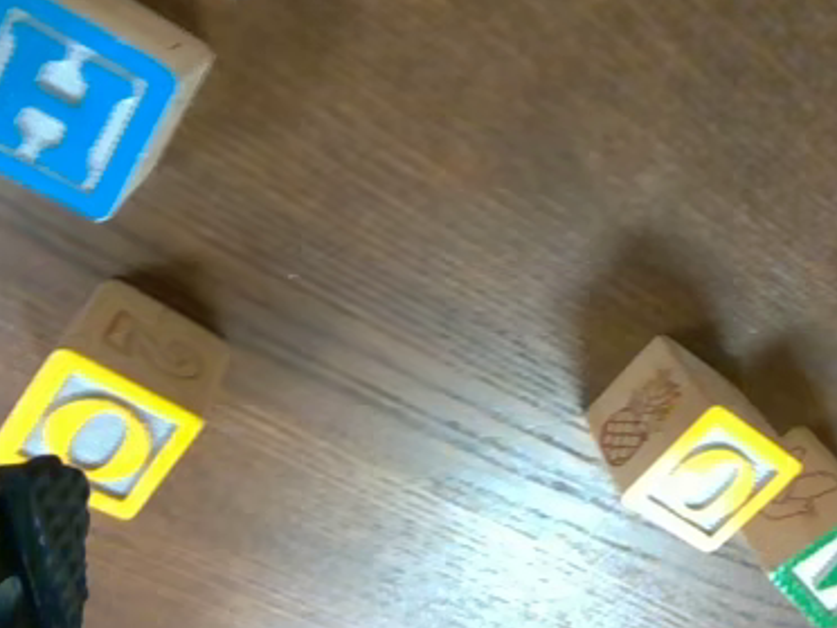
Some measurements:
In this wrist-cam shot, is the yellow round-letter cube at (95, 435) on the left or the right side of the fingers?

left

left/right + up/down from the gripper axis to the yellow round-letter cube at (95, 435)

left 0.066 meters, down 0.023 meters

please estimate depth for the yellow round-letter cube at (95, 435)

0.139 meters

